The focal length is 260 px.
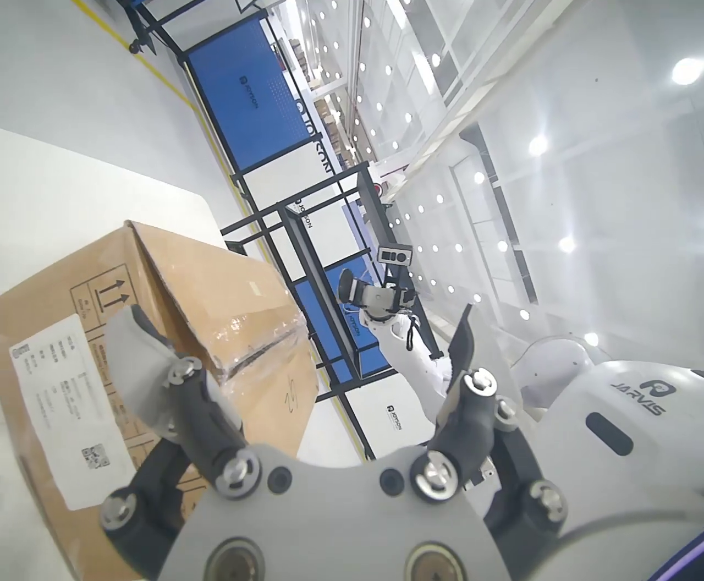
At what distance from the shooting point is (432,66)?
13.305 feet

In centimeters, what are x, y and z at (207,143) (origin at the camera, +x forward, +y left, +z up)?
(257.5, 129.7, 152.3)

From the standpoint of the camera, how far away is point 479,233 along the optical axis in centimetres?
482.7

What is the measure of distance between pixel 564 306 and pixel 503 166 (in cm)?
254.4

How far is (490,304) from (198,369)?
5.83 metres

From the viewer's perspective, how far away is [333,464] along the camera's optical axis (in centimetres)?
232.3

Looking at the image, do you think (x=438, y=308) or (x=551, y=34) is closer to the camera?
(x=551, y=34)

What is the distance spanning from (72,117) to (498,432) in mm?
1776

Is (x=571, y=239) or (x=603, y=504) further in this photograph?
(x=571, y=239)

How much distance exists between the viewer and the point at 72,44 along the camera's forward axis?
3.782 ft

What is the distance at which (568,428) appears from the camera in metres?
0.34

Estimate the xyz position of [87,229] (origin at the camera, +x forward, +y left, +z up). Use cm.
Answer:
(30.9, 30.8, 8.2)

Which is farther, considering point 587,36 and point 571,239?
point 571,239

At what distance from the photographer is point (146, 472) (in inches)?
2.94

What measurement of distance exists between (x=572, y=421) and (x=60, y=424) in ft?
1.82

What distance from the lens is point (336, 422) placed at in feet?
9.29

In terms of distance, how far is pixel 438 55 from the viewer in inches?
155.12
